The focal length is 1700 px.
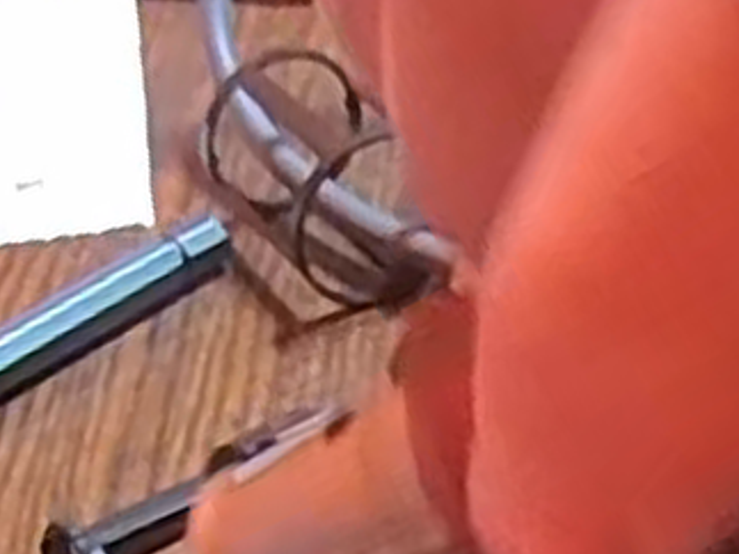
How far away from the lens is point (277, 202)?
1.127 feet

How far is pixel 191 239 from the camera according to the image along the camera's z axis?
12.40 inches

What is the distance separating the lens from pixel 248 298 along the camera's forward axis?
1.022 feet

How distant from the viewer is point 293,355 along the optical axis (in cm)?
29.7

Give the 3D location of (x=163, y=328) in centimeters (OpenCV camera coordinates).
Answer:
(-3.7, 0.9, 30.4)

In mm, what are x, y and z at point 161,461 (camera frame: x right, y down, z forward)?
(-34, 30, 274)

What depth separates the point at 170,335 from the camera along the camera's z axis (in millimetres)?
302

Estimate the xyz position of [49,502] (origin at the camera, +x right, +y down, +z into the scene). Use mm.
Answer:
(-50, 35, 265)

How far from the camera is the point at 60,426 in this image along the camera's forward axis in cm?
28.1

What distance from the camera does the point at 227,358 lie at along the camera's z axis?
297 mm

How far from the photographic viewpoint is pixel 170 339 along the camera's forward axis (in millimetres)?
301

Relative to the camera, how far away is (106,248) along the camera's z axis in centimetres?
33.1
